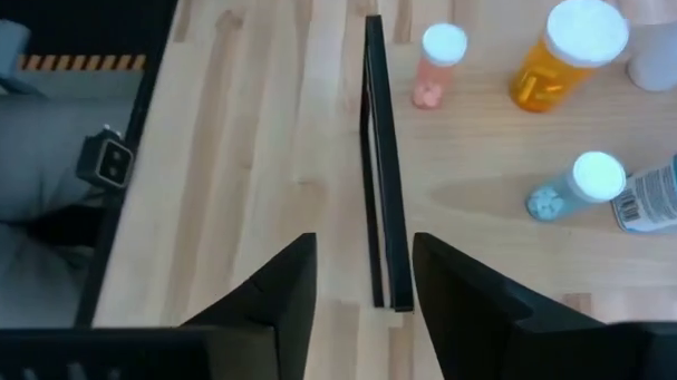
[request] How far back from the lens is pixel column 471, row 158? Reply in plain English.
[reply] Approximately 10.1 inches.
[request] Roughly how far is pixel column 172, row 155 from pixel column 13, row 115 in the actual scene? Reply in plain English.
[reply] Just about 16.5 inches.
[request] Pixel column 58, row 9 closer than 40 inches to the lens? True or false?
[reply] false
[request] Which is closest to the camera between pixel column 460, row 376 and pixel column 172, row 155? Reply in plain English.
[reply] That's pixel column 460, row 376.
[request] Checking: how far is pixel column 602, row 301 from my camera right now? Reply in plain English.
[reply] Roughly 9.1 inches from the viewpoint.
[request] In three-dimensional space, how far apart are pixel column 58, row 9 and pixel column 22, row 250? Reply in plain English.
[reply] Around 54.5 inches, point to point.
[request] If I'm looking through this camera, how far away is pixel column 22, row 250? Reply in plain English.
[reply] Depth: 23.1 inches.
